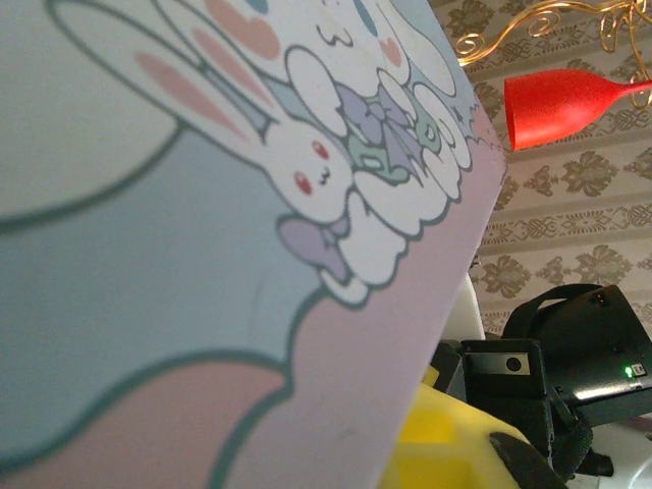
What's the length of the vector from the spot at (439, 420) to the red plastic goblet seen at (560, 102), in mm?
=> 463
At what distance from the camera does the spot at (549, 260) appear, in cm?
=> 60.8
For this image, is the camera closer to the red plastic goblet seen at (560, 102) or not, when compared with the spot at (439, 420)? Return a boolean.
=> False
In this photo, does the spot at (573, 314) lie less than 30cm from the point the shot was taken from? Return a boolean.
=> True
